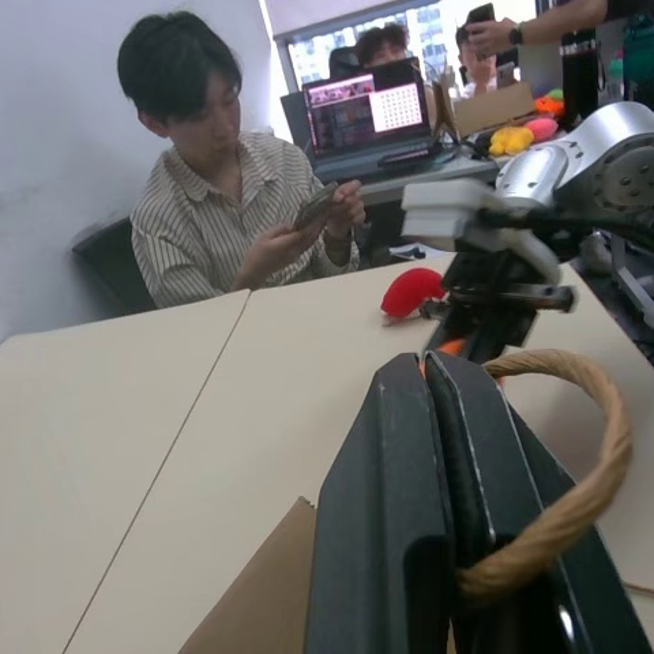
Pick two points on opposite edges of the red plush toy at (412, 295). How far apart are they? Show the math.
True size ≈ 4.0 cm
Edges: (402, 274), (419, 307)
Apparent size = √((419 − 402)² + (307 − 274)²) = 37 px
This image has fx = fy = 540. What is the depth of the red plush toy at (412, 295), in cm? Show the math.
Depth = focal length × true size / apparent size = 540 × 4.0 / 37 = 58.4 cm
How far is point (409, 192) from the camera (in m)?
0.297
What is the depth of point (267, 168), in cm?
108.2
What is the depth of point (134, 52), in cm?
84.9
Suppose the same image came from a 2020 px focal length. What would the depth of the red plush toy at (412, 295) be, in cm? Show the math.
Depth = focal length × true size / apparent size = 2020 × 4.0 / 37 = 218.4 cm
